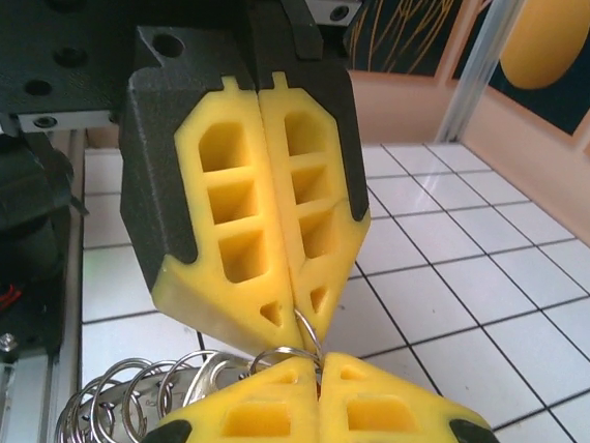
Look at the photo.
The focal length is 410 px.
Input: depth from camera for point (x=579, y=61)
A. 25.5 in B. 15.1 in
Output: A
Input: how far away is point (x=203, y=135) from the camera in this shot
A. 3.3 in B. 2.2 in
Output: A
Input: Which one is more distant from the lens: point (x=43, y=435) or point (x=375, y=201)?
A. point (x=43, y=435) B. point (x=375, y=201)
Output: B
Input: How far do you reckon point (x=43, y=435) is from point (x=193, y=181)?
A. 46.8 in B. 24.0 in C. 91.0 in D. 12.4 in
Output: D
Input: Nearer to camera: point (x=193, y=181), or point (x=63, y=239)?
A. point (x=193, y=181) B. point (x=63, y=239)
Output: A
